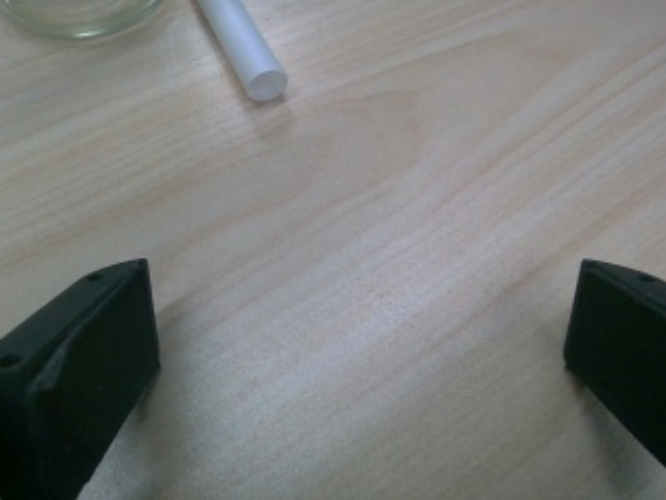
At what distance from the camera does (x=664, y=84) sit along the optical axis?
14.1 centimetres

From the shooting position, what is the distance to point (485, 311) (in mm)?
104

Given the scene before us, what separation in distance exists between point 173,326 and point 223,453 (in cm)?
2.9

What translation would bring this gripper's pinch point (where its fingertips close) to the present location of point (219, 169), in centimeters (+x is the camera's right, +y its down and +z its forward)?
(-3.6, -2.8, 0.7)

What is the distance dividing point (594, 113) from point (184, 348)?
0.131 meters

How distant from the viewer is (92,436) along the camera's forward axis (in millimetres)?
63

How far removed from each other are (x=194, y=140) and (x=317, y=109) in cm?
3.6

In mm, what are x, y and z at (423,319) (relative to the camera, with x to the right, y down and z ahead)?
(20, 16, 103)

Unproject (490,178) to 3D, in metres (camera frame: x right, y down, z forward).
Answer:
(0.042, -0.019, 0.122)

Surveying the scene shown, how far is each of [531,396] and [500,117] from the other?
0.078 meters

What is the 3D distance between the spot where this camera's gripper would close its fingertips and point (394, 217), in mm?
18

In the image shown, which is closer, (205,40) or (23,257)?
(23,257)

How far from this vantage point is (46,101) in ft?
0.422

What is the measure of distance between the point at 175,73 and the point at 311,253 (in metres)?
0.075

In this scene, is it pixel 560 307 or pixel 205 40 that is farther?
pixel 205 40

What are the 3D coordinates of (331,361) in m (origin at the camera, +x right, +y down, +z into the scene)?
(0.000, 0.024, 0.097)

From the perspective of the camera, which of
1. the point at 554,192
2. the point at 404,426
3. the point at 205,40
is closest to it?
the point at 404,426

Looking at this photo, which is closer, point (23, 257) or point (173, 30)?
point (23, 257)

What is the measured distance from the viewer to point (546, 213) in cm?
11.8

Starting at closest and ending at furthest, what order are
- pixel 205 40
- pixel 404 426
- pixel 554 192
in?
1. pixel 404 426
2. pixel 554 192
3. pixel 205 40

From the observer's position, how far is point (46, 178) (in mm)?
116

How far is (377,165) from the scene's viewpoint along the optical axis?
12.2 centimetres

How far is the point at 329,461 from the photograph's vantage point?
0.290 ft

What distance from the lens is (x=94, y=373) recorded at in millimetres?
63

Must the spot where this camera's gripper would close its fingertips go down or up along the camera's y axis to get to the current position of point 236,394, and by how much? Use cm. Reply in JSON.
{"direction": "down", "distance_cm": 2.4}

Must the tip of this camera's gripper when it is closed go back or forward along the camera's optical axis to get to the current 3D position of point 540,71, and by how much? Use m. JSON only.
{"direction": "forward", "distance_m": 0.029}

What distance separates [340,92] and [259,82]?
0.024 m
